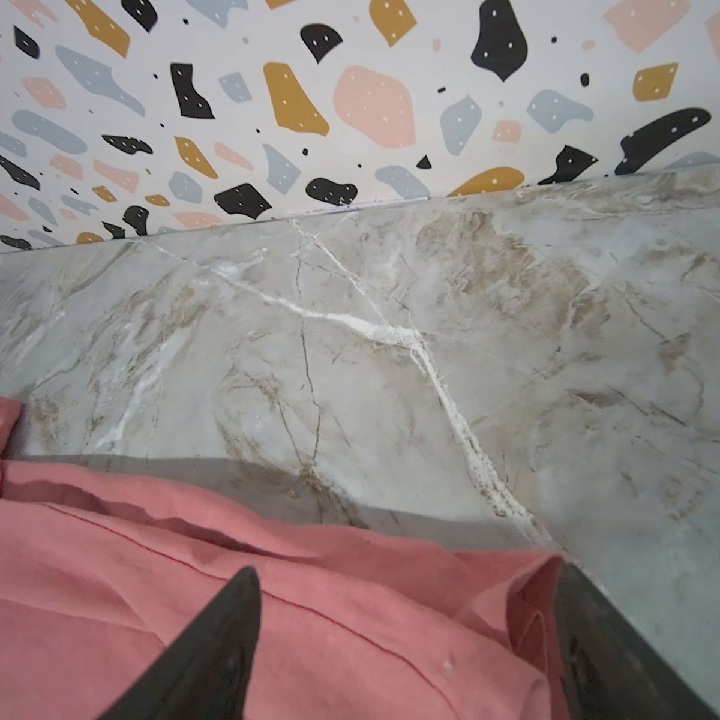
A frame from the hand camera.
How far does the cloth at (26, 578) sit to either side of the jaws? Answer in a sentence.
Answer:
Compared with the fingertips, the cloth at (26, 578) sits off to the side by 25 cm left.
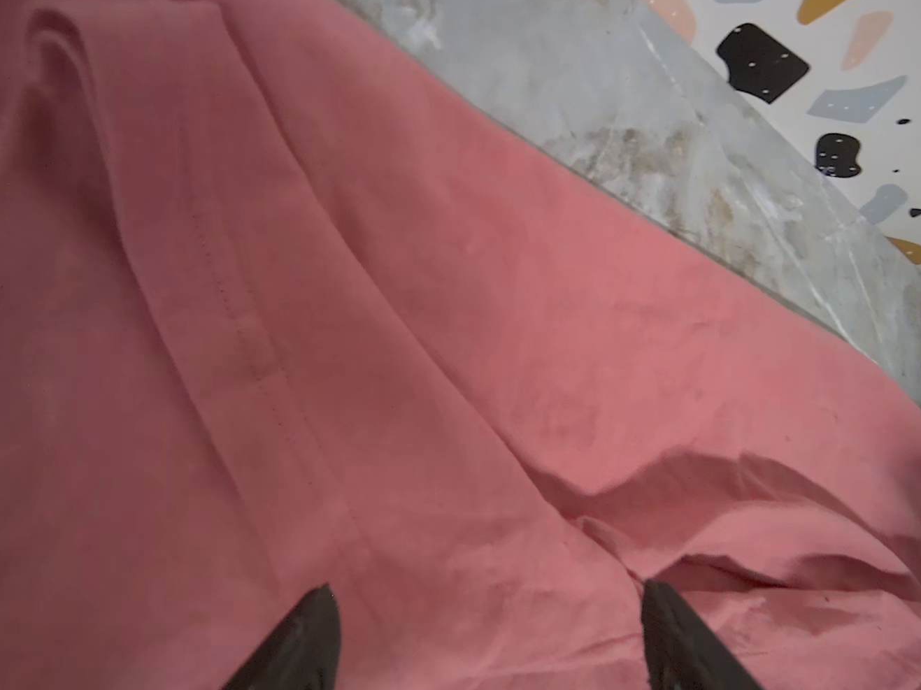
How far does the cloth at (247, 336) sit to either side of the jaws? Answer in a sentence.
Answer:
Compared with the fingertips, the cloth at (247, 336) sits off to the side by 7 cm left.
